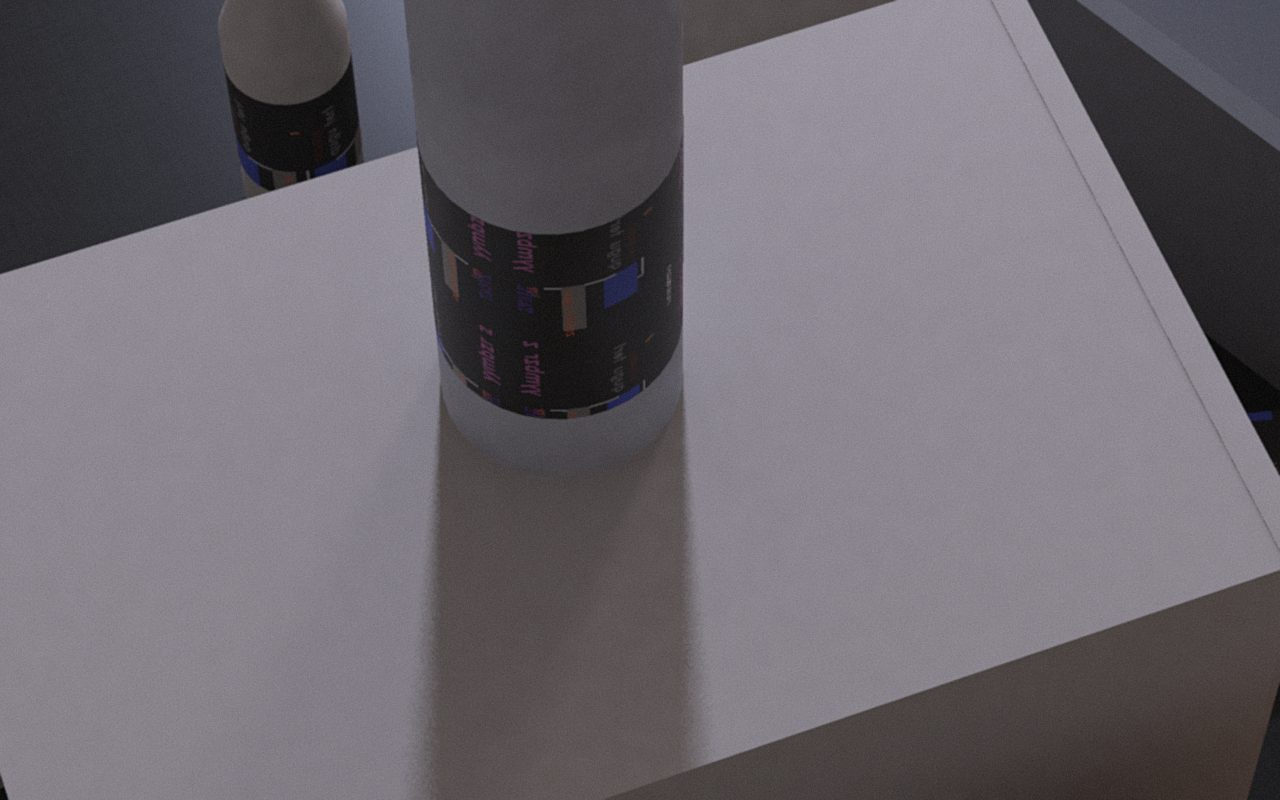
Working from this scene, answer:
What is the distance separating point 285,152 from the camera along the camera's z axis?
187.6 centimetres

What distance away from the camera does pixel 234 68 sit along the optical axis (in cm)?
183.5

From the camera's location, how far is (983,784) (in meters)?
1.453

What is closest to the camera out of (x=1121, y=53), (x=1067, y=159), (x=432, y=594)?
(x=432, y=594)

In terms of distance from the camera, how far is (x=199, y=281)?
1458 millimetres

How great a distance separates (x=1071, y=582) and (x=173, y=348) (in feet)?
1.103

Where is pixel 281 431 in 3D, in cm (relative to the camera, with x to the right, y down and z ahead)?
(-12.9, 1.1, 142.4)

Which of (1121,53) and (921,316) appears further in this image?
(1121,53)

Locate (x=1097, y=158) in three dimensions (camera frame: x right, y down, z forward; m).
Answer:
(0.171, -0.090, 1.483)

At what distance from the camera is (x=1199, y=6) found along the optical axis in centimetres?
200.9

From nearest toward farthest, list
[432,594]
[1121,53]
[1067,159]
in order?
[432,594] → [1067,159] → [1121,53]

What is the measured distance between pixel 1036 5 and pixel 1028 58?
329 mm

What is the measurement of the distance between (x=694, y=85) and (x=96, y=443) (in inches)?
10.52

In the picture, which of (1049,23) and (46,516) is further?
(1049,23)

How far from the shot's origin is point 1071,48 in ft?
6.013

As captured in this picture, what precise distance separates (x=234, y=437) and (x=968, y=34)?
0.325 metres

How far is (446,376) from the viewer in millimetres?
1404

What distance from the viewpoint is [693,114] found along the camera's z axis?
4.909ft

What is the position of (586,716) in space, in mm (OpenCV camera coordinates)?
(-18, 109, 1363)

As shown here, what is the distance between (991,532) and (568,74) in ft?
0.915

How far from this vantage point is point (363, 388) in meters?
1.434

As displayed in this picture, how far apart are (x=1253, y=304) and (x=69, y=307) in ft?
2.106

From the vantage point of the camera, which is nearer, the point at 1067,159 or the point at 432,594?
the point at 432,594
